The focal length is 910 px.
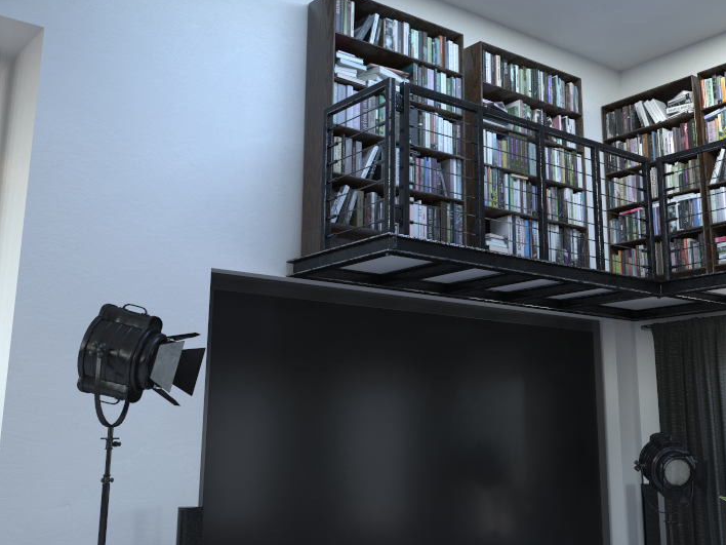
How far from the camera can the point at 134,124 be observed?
479cm

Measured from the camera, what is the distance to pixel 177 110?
16.2ft

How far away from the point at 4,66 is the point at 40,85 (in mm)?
707

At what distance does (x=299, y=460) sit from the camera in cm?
524

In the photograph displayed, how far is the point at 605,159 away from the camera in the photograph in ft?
23.3

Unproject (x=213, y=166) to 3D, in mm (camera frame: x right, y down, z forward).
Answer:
(-817, -582, 5030)

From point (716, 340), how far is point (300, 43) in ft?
11.6

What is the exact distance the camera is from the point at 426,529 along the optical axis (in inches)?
224

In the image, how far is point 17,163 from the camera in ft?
15.1

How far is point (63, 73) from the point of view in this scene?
460 centimetres

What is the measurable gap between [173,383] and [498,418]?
283cm

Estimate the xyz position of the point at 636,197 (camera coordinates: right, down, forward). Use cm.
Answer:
(210, -57, 684)

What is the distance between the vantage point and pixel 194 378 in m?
4.04

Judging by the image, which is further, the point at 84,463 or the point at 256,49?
the point at 256,49

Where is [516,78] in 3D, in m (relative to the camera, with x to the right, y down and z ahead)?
(1.07, -1.36, 6.25)

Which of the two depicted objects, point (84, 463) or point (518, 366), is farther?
point (518, 366)

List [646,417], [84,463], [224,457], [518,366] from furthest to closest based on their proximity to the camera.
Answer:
[646,417] → [518,366] → [224,457] → [84,463]

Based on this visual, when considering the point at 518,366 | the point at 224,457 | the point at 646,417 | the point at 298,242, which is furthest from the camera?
the point at 646,417

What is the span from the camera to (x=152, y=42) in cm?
491

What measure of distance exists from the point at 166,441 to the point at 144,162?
4.68 feet

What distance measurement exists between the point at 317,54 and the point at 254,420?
2152mm

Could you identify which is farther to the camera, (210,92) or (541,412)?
(541,412)

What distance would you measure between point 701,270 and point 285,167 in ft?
10.2
